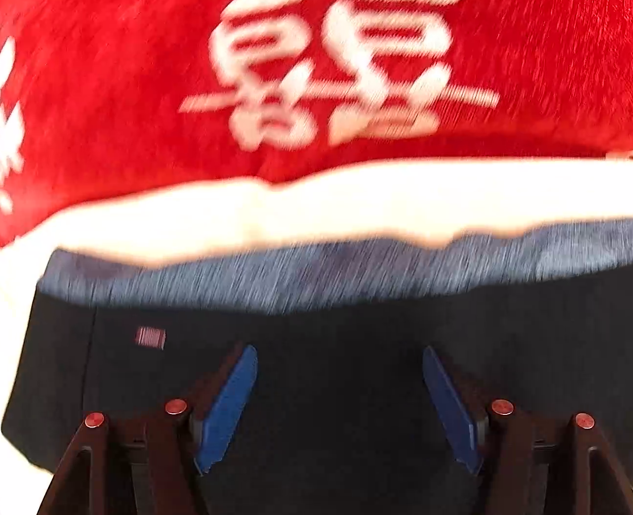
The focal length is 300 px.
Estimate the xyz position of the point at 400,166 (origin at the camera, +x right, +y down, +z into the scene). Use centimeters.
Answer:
(5.8, -6.4, 20.0)

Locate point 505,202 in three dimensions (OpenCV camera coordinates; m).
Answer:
(0.128, -0.039, 0.175)

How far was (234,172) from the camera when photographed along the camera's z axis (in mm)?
230

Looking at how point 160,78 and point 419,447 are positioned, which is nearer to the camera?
point 419,447

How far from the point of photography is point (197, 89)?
187mm

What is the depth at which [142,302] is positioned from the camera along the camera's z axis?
199mm

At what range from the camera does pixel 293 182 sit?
0.22m

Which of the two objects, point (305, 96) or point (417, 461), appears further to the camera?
point (305, 96)

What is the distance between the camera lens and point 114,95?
0.18 meters

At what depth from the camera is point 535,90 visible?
0.14 metres

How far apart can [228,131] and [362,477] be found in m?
0.25

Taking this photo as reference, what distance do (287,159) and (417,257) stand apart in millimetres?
119

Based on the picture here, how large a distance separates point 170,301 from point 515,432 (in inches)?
8.23

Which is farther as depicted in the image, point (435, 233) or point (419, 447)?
point (435, 233)

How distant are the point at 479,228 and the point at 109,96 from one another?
0.980ft

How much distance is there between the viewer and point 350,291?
176mm

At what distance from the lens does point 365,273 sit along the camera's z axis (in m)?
0.18

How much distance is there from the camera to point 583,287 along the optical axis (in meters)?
0.14

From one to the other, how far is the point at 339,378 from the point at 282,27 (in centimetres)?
20.9

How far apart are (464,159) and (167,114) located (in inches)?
9.10

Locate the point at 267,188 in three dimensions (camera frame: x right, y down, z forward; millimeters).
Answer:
(-37, -51, 221)
